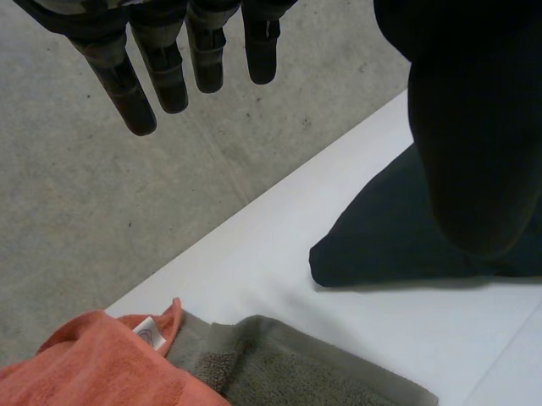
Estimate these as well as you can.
[request] Quick sanity check: pixel (494, 373) more than 40 cm out from the camera?
1) No
2) Yes
[reply] 1)
[request] Which is closest to the camera between pixel (92, 386) and pixel (223, 238)?
1) pixel (92, 386)
2) pixel (223, 238)
[reply] 1)
[request] Next, the distance between pixel (461, 339) and pixel (56, 227).
1) 27 cm
2) 59 cm
[reply] 2)
